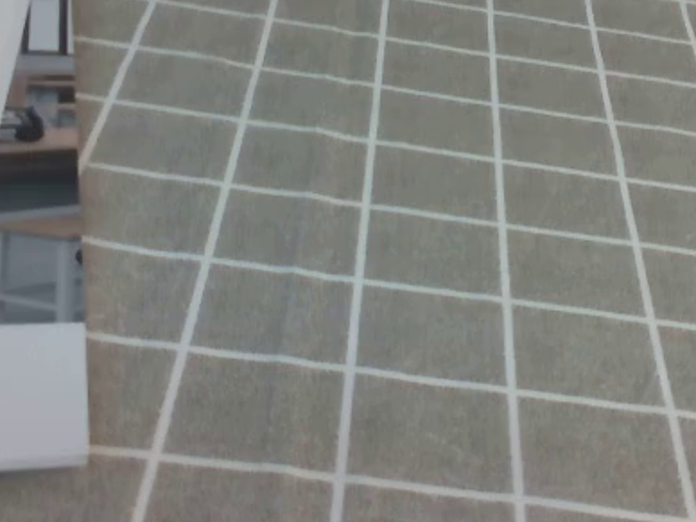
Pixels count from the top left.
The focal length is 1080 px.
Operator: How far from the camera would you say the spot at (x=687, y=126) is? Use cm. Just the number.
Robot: 45.4
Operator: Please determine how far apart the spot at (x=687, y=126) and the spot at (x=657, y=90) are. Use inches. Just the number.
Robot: 1.1
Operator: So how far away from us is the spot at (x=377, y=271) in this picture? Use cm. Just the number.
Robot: 35.9
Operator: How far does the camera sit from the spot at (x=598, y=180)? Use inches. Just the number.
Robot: 16.4
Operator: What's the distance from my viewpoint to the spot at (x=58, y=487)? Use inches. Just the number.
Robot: 11.1
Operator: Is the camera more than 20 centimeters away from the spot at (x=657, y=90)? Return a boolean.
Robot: True
